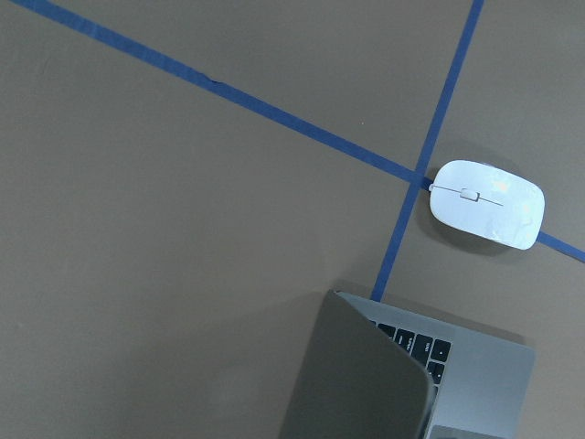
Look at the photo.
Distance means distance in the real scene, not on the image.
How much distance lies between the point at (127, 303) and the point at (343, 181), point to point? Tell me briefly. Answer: Somewhere around 7 inches.
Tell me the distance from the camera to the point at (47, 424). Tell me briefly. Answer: Maybe 11 inches.
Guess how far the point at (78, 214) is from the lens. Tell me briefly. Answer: Maybe 11 inches.
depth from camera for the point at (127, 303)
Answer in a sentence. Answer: Its depth is about 12 inches.
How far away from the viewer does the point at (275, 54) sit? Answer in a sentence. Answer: The camera is 12 inches from the point at (275, 54).
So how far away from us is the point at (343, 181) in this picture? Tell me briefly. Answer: Roughly 13 inches.
